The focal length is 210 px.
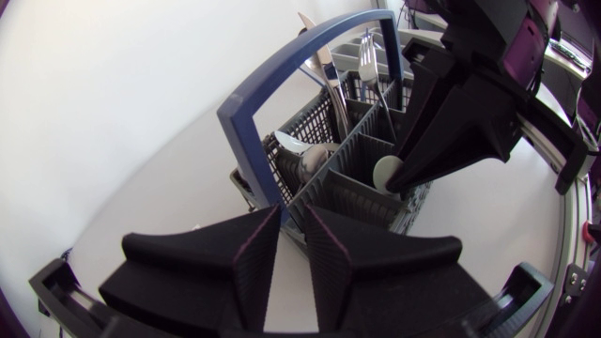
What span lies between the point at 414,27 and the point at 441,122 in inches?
57.81

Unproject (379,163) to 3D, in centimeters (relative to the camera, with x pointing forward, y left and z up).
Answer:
(12.3, -5.4, -0.7)

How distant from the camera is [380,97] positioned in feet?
0.676

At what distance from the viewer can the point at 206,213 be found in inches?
13.09

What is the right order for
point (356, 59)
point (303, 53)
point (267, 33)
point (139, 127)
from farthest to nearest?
point (267, 33) > point (139, 127) > point (356, 59) > point (303, 53)

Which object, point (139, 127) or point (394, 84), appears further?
point (139, 127)

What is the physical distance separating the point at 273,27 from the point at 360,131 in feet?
2.233

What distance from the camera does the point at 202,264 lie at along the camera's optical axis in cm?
3.6

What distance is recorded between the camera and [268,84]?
3.85 inches

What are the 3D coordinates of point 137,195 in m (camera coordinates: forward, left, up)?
(0.438, 0.398, -0.110)

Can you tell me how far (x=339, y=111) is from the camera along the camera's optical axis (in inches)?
9.66

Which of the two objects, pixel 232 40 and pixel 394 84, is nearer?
pixel 394 84

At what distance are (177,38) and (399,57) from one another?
58.8cm

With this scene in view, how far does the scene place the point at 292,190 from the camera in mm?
217

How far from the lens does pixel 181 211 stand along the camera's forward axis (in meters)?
0.352

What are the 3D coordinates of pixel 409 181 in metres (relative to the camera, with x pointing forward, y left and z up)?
(0.109, -0.068, -0.016)

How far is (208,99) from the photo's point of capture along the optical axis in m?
0.641

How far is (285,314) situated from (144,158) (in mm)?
598

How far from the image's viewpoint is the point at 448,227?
0.194 metres

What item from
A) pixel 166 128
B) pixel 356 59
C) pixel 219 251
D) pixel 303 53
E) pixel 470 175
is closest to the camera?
pixel 219 251

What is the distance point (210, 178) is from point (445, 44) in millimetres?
410

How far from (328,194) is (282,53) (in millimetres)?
125

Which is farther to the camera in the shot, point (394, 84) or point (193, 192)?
point (193, 192)
